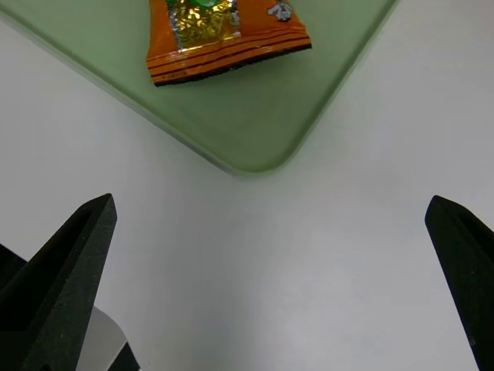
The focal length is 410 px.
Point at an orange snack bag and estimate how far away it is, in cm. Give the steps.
Pixel: (213, 35)
Edge pixels: (150, 43), (311, 43)
Size in pixels = 311 - 150 = 161 px
True size: about 10.4 cm
Distance from the camera = focal length * true size / size in pixels = 410 * 10.4 / 161 = 26.5 cm
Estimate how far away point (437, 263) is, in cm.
29.5
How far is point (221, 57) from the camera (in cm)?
26.7
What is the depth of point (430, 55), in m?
0.28
